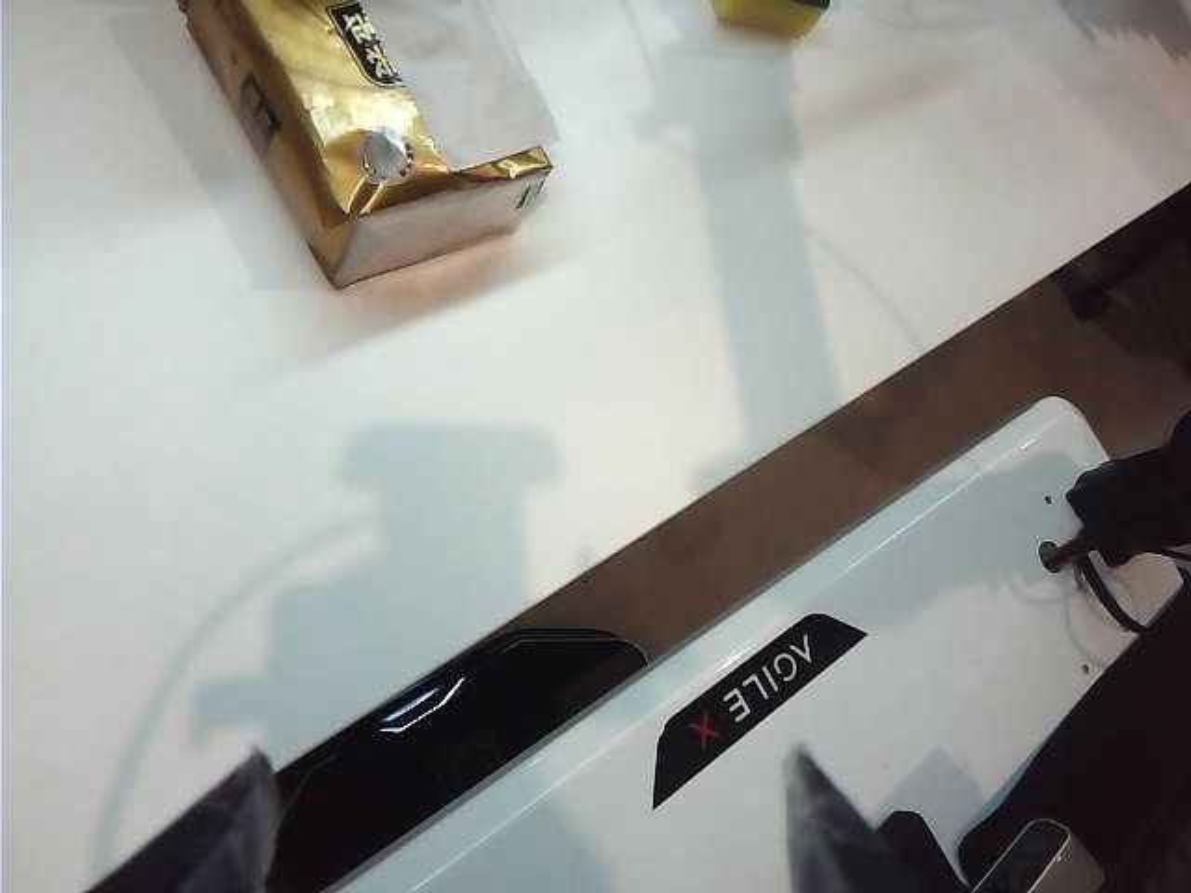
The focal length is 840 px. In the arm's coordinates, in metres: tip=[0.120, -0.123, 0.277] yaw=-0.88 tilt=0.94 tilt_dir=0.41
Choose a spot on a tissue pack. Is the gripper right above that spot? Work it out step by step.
Tissue pack: pixel (332, 119)
Where the gripper would land: (328, 777)
Error right in the picture ≈ -0.039 m
Error up in the picture ≈ 0.241 m
Picture right, in the arm's axes = (cos(yaw), sin(yaw)) = (cos(-0.88), sin(-0.88)) = (0.637, -0.771)
Picture up, in the arm's axes = (-sin(yaw), cos(yaw)) = (0.771, 0.637)
Move = error right × picture right + error up × picture up = -0.039 × (0.637, -0.771) + 0.241 × (0.771, 0.637) = (0.161, 0.184) m
Goal = tip + move = (0.120, -0.123) + (0.161, 0.184) = (0.281, 0.061) m
Distance to move = √(0.161² + 0.184²) = 0.244 m
Lined up (within 0.02 m)? 0.244 ≥ 0.02, so no
